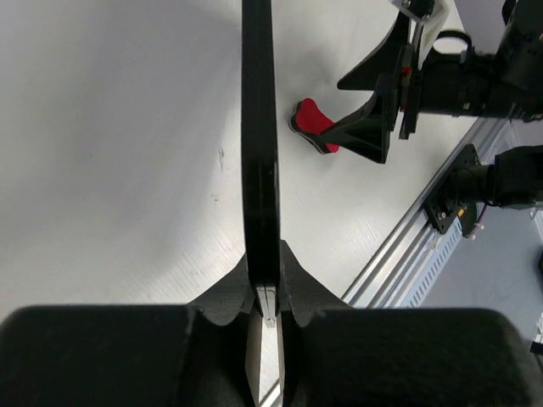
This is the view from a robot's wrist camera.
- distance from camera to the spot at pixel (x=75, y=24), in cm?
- approx. 27.0 cm
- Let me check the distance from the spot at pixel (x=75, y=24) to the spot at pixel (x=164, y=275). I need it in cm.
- approx. 22.5 cm
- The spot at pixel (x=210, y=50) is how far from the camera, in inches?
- approx. 13.3 in
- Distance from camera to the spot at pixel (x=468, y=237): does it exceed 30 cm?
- yes
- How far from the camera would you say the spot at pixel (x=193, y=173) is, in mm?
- approx. 324 mm
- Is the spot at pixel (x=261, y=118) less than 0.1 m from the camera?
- yes
